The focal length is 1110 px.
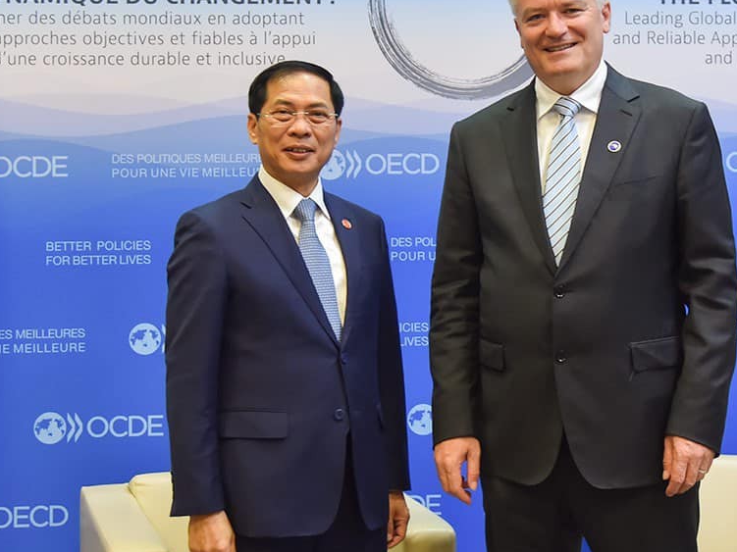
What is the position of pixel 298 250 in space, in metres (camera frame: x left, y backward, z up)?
(0.15, -2.34, 0.05)

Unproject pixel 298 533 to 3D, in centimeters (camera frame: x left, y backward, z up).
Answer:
(14, -225, -52)

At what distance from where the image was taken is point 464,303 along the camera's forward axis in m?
2.37

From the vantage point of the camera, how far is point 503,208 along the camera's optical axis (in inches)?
89.8

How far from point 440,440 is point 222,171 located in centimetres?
156

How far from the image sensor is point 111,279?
3611 mm

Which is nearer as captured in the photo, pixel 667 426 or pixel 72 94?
pixel 667 426

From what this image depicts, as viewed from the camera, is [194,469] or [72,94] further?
[72,94]

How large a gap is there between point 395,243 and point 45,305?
113 cm

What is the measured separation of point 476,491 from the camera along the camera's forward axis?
3.63 m

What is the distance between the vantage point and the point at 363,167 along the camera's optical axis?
3603 mm

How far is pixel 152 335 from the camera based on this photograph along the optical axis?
363 centimetres

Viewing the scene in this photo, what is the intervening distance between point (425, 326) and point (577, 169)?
1460mm

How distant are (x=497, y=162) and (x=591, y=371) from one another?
0.48m

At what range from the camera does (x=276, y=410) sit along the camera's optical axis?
2.28 m

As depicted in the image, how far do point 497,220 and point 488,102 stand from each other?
1378mm

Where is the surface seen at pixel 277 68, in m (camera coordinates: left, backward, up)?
(0.20, -2.41, 0.45)

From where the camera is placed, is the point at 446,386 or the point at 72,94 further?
the point at 72,94

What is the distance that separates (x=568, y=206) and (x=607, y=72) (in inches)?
12.4

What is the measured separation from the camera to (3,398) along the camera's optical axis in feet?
11.8

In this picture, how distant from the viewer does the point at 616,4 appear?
3.56 m
